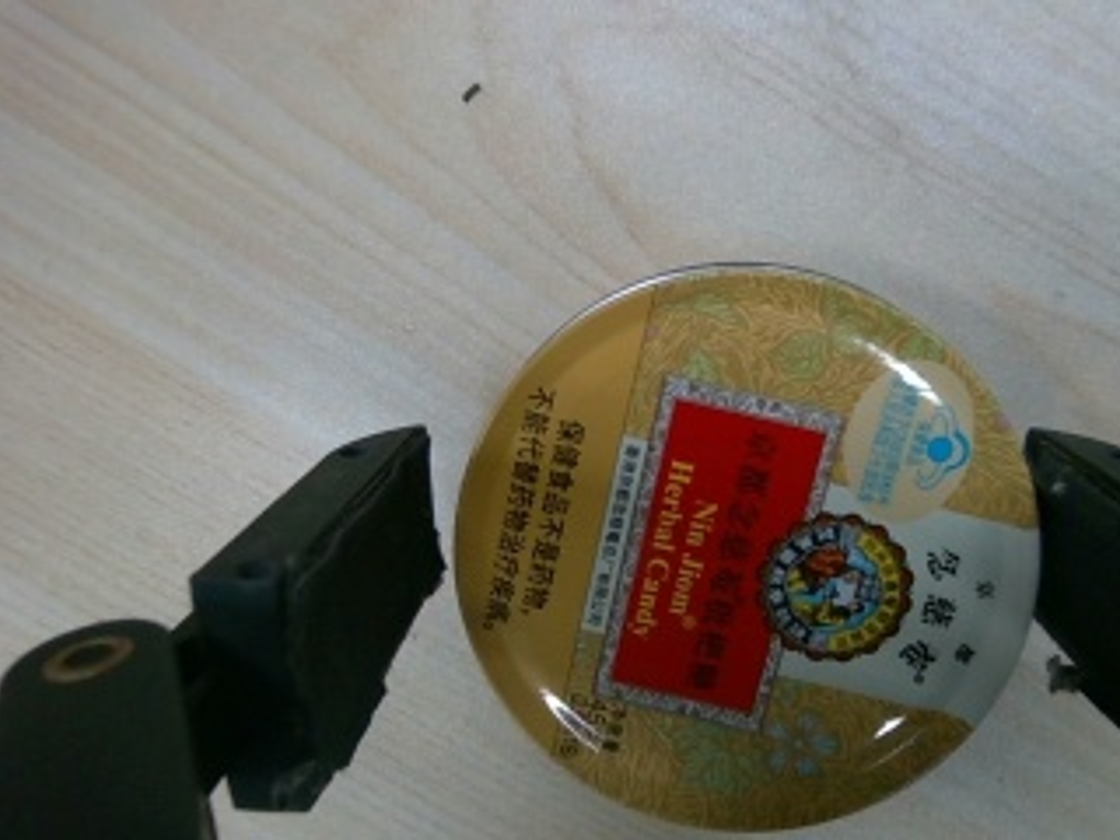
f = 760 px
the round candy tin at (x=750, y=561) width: 6.5 centimeters
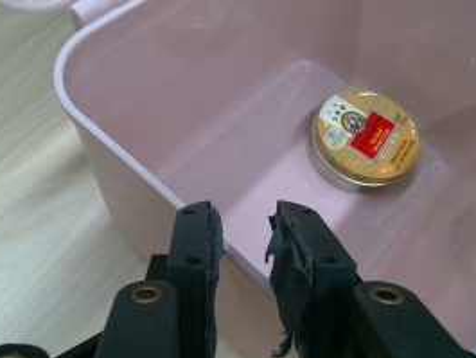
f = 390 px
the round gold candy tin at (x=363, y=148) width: 6.7 centimeters
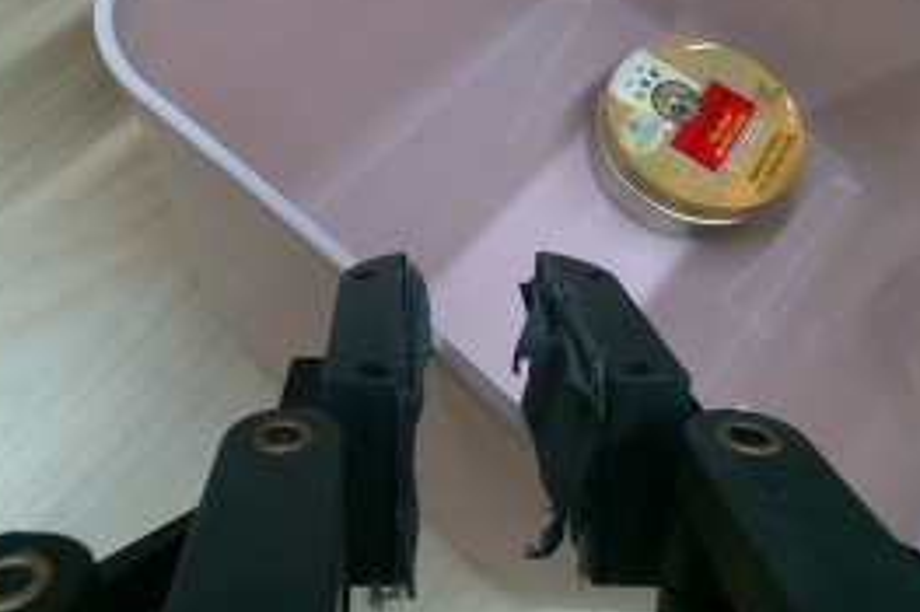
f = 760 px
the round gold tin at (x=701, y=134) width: 6.8 centimeters
